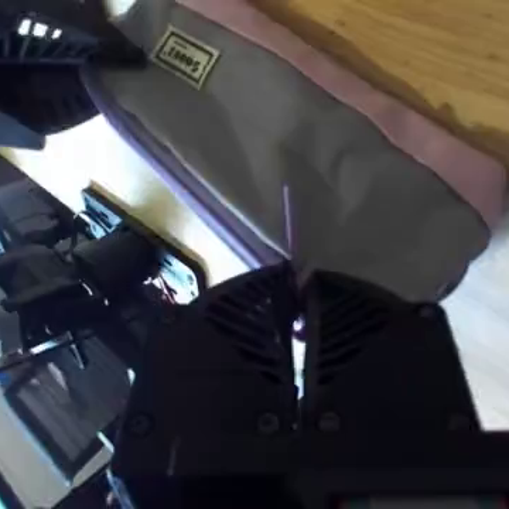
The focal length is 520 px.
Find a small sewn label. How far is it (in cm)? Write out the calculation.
Position in the image: (185, 57)
Endpoints: (175, 73), (194, 40)
Span in the image = sqrt((194 - 175)^2 + (73 - 40)^2) = 38 px
Actual span ≈ 1.9 cm
Distance = focal length * actual span / span in the image = 520 * 1.9 / 38 = 26.0 cm
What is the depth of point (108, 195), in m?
0.555
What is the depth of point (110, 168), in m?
0.516
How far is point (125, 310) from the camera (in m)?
0.533
